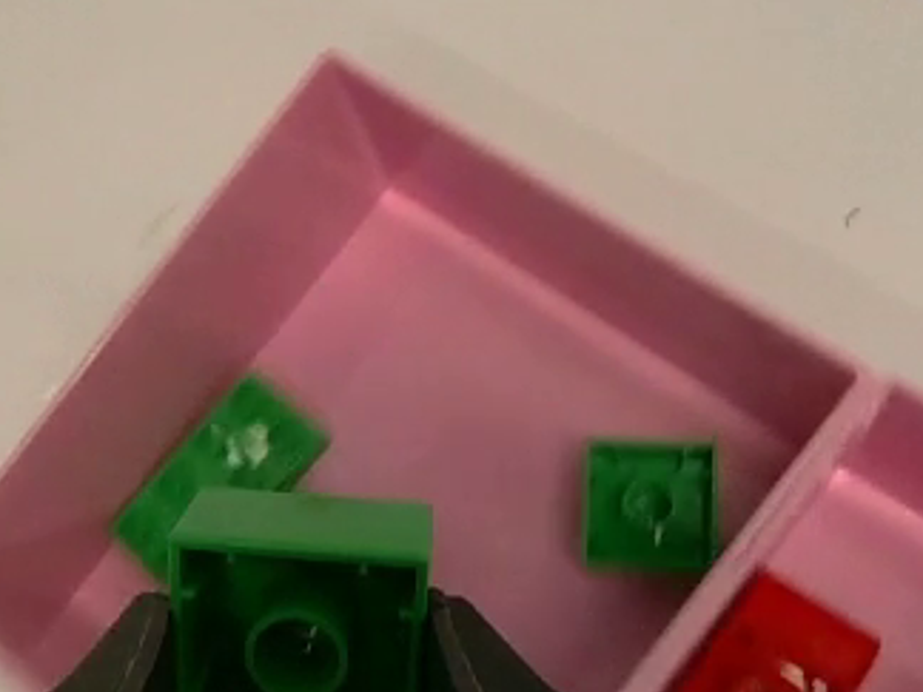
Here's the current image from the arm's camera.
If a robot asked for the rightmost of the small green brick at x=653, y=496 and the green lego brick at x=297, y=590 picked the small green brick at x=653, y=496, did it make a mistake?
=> no
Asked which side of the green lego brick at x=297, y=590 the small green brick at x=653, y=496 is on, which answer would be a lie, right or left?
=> left
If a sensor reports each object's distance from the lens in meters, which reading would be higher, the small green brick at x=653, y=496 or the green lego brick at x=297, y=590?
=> the small green brick
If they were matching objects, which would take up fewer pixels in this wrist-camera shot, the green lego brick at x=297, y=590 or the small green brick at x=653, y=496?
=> the small green brick
